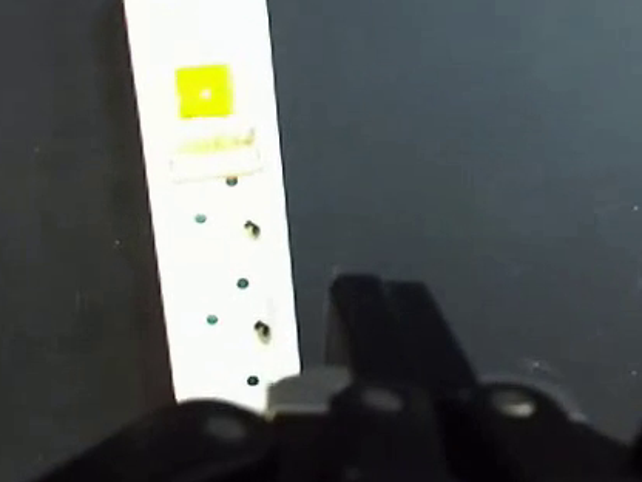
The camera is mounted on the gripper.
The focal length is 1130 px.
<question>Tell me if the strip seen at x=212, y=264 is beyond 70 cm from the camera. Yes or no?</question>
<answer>no</answer>
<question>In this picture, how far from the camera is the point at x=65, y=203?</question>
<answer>approximately 44.8 cm</answer>
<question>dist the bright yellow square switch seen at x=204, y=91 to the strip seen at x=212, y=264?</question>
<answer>approximately 7.0 cm</answer>
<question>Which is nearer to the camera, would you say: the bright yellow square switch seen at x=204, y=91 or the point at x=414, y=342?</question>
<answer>the point at x=414, y=342</answer>
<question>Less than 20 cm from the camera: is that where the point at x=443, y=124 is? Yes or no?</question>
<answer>no</answer>
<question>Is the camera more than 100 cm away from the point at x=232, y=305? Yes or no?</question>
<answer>no</answer>
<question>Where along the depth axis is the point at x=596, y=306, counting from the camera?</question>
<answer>approximately 49.7 cm</answer>
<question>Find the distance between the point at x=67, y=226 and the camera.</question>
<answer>approximately 45.1 cm</answer>
